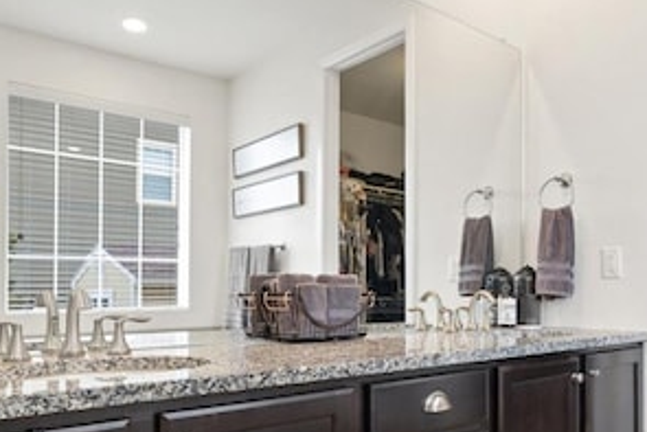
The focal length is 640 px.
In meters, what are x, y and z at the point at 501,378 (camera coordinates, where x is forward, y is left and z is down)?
(1.66, -0.49, 0.45)

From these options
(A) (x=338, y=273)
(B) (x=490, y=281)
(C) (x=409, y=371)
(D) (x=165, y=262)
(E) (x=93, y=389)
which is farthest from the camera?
(B) (x=490, y=281)

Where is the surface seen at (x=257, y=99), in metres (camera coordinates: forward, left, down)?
(2.01, 0.19, -0.34)

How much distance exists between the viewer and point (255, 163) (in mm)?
1987

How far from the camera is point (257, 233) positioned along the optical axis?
198 cm

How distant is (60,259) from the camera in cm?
164

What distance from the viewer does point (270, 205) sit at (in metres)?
2.01

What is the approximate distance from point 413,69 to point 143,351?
1456 mm

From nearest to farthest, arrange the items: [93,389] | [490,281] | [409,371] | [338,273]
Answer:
1. [93,389]
2. [409,371]
3. [338,273]
4. [490,281]

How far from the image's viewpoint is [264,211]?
1.99 m

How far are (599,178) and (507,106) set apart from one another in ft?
1.72

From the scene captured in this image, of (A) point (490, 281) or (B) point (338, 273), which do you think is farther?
(A) point (490, 281)

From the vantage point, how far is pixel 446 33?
2584 mm

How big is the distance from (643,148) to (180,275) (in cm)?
173

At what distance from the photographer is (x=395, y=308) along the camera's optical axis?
91.4 inches

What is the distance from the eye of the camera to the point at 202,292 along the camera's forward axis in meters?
1.86

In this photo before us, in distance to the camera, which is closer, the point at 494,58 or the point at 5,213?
the point at 5,213

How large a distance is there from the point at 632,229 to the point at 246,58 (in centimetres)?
152

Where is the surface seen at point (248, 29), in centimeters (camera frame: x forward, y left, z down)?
(203, 21, -54)

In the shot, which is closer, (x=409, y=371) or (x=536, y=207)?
(x=409, y=371)

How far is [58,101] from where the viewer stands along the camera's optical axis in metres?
1.70

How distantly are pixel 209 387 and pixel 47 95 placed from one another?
0.93 metres

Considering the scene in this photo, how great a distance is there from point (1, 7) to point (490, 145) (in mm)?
1793
